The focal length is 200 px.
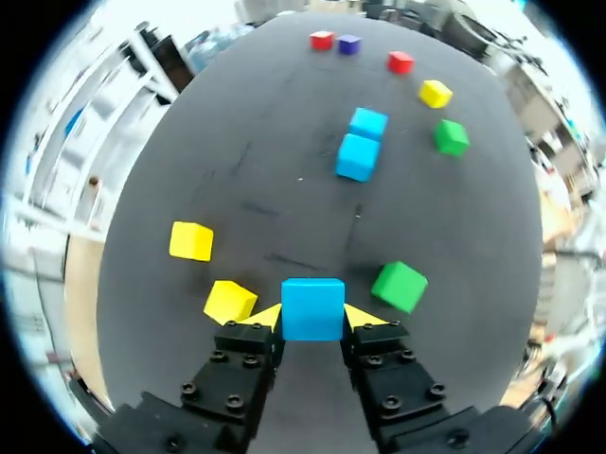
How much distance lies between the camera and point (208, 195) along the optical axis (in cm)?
18.8

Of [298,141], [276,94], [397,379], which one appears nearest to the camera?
[397,379]

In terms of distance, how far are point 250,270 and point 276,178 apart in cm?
9.1

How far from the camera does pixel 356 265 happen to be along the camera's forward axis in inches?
6.53

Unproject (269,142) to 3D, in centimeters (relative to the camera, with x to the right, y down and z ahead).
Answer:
(-4.6, -9.6, 19.8)

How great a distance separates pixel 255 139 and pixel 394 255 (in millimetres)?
188

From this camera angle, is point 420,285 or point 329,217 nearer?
point 420,285

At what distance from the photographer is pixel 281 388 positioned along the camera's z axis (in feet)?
0.470

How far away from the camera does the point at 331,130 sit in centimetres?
19.7

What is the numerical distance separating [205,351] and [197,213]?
0.473ft

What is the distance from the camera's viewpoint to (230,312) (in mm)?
134

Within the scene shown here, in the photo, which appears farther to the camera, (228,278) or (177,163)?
(177,163)

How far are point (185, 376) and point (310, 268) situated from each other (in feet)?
0.642

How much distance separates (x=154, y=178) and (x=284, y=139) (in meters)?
0.184

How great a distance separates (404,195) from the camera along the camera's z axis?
17.7 cm

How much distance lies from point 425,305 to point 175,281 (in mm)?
250

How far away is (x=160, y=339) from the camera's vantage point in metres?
0.155

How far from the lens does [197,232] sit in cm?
15.3

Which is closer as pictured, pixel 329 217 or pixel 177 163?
pixel 329 217

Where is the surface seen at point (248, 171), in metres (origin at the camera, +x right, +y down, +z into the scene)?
(-0.065, -0.061, 0.191)

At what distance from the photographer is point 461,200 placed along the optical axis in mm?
173

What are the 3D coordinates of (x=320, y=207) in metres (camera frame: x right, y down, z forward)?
(0.008, -0.021, 0.179)

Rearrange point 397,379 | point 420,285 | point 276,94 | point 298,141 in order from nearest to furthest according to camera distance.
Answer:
point 397,379 < point 420,285 < point 298,141 < point 276,94
